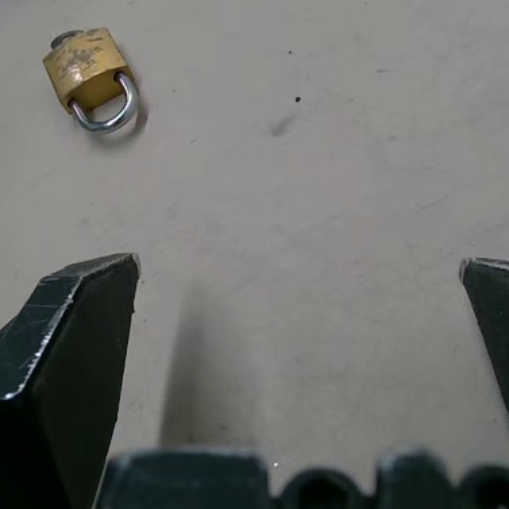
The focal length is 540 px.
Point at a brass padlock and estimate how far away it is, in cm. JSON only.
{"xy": [85, 65], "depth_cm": 15.9}
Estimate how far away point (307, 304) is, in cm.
12.1
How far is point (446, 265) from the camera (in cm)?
11.9
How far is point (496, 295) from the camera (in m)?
0.09
